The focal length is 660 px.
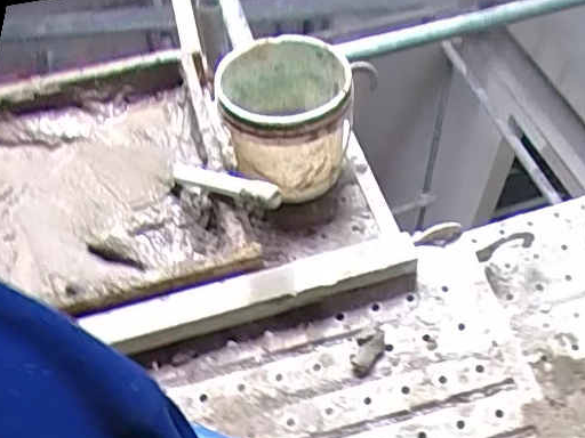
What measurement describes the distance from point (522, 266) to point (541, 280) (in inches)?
1.47

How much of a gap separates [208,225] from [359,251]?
244 mm

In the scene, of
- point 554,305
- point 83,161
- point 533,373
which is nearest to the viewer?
point 533,373

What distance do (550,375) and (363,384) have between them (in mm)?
263

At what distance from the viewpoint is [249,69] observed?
3.500 ft

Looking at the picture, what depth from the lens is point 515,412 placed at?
0.810 m

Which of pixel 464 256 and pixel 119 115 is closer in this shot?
pixel 464 256

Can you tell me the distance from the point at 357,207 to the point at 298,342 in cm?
27.1

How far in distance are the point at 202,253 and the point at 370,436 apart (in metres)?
0.341

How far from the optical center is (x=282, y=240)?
1.002 m

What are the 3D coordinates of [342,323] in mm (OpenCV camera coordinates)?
(67, 140, 888)

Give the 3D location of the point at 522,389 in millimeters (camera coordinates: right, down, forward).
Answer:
(290, 215, 828)

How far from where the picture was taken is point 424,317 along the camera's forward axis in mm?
880

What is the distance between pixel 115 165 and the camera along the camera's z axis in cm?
106.3

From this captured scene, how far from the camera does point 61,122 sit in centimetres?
111.5

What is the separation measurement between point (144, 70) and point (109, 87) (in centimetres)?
6.8

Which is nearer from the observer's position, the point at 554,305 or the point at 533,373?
the point at 533,373

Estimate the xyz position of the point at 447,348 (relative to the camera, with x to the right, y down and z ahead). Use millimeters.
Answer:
(203, 170, 863)

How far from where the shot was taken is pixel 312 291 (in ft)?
2.796

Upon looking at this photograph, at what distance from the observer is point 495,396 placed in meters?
0.820

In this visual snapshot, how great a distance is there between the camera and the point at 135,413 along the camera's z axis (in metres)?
0.161

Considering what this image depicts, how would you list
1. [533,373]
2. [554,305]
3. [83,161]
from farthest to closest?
[83,161] > [554,305] > [533,373]

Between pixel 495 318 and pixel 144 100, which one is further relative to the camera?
pixel 144 100
